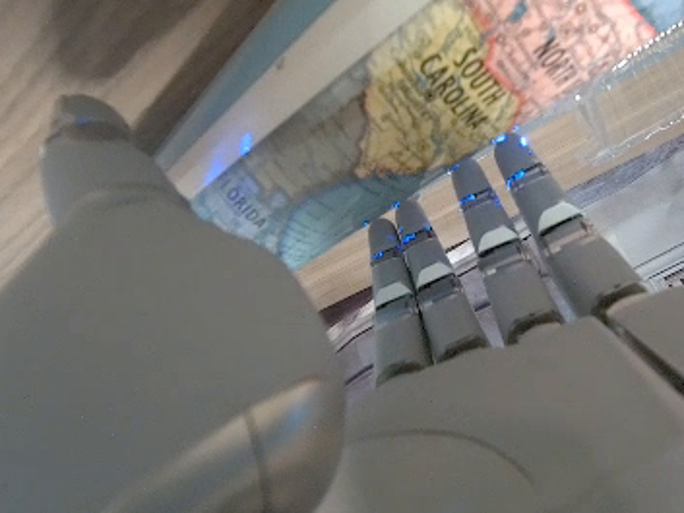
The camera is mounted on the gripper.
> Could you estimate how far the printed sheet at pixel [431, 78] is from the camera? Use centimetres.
about 8.6 cm
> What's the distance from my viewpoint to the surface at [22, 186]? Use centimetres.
about 16.9 cm
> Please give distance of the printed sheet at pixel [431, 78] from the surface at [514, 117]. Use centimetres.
about 2.3 cm
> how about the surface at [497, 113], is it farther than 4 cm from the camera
yep
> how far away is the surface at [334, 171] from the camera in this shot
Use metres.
about 0.108 m
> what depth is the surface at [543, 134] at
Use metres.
about 0.291 m
